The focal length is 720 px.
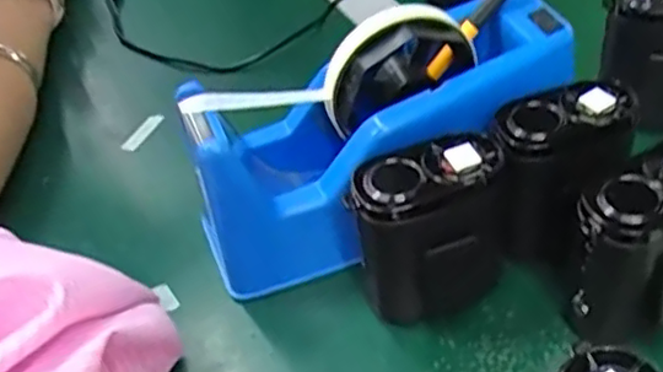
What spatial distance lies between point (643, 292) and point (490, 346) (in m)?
0.076

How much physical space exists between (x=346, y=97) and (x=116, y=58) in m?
0.269

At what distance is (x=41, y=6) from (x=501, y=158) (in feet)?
1.298

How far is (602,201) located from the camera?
0.918 feet

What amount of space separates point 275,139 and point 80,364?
0.547 ft

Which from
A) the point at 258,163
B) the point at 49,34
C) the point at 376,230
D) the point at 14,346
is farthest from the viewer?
the point at 49,34

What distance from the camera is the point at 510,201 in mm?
308

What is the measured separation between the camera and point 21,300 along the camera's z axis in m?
0.255

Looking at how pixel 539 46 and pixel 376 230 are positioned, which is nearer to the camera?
pixel 376 230

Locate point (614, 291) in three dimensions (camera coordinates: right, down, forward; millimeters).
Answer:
(120, 45, 293)

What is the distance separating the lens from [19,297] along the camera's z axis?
10.02 inches

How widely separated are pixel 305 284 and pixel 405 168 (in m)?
0.098

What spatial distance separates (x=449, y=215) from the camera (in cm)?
29.4

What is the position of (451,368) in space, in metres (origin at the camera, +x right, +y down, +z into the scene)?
(0.055, 0.084, 0.323)

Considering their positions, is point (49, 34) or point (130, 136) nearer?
point (130, 136)

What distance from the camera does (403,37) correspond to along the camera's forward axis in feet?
1.119

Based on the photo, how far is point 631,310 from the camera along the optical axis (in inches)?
11.61

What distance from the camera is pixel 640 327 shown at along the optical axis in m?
0.298

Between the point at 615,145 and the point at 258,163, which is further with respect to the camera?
the point at 258,163

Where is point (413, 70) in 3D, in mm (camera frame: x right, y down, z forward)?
(41, -57, 353)

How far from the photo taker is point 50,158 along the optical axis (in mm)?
461

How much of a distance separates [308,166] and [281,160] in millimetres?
16

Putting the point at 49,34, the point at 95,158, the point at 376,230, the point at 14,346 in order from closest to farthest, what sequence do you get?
the point at 14,346 < the point at 376,230 < the point at 95,158 < the point at 49,34
